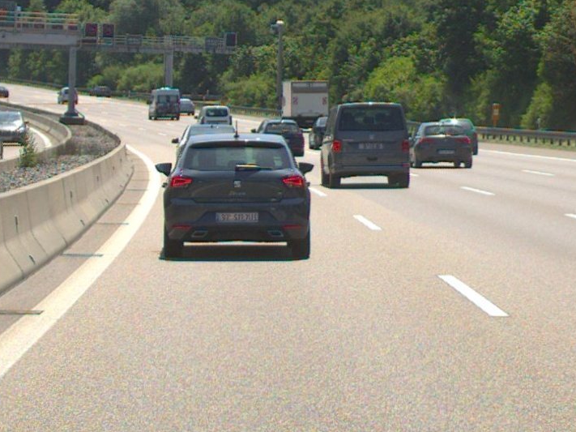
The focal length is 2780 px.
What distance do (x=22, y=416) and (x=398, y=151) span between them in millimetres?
48604

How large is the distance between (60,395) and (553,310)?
7761 millimetres

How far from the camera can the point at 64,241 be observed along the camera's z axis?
1199 inches

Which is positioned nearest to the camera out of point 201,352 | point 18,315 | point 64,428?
point 64,428

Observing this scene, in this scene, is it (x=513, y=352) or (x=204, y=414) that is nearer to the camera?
(x=204, y=414)

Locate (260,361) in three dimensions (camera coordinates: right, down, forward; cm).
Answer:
(-18, 91, 1761)

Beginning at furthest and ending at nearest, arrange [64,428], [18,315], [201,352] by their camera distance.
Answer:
[18,315] > [201,352] > [64,428]

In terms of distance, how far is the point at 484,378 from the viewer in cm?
1655

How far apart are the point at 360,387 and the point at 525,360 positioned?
2069 millimetres

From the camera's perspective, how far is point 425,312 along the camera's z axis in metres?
22.1

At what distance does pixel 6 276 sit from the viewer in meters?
23.6

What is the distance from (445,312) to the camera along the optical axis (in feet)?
72.7

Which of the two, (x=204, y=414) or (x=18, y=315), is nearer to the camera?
(x=204, y=414)

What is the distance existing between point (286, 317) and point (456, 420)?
7.54 meters

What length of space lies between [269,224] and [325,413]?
1540 cm

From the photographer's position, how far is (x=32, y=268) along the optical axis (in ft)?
85.9

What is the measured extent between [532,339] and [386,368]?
2462 mm

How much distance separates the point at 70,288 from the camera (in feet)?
82.8

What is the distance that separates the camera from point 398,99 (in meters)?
62.9

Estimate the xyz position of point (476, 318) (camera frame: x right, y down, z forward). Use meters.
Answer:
(1.46, 0.79, 21.45)

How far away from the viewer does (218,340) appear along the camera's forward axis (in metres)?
19.3

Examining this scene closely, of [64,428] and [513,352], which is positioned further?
[513,352]

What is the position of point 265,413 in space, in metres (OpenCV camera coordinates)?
(-0.12, 1.03, 14.57)
